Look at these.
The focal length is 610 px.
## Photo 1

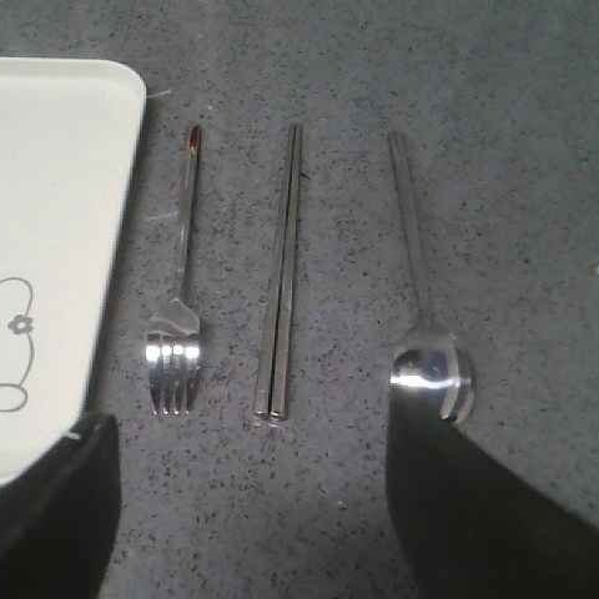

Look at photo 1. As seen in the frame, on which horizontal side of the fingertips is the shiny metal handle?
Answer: Right.
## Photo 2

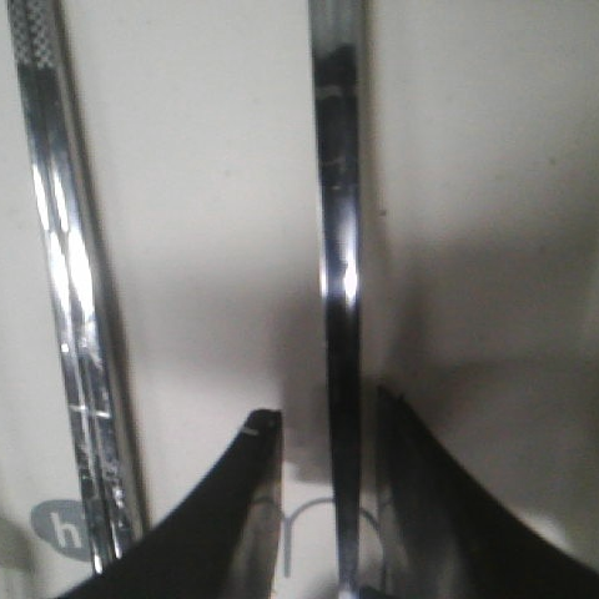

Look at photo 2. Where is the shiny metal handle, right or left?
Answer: Left.
